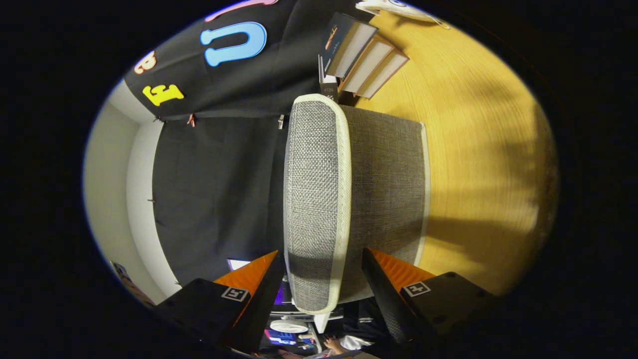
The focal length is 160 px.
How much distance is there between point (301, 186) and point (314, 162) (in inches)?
0.87

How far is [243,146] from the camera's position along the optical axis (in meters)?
0.953

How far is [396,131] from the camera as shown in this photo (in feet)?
0.510

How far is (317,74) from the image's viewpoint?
2.077ft

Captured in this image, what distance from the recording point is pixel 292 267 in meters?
0.120

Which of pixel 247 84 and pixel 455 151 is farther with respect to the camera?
pixel 247 84

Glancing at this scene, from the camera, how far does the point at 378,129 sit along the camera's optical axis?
0.480ft

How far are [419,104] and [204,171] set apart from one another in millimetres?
1208

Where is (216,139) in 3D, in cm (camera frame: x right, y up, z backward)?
(-74.9, 37.0, -91.2)

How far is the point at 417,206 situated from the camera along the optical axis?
16.9cm

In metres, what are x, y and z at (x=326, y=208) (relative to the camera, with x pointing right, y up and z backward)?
(0.001, -0.018, -0.112)

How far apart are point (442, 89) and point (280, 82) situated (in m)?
0.828

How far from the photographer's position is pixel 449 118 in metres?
0.139

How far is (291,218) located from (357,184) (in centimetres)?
6.4

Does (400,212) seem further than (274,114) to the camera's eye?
No

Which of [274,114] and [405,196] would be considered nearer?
[405,196]

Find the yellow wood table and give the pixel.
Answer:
(478, 149)

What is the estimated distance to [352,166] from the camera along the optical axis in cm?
13.7
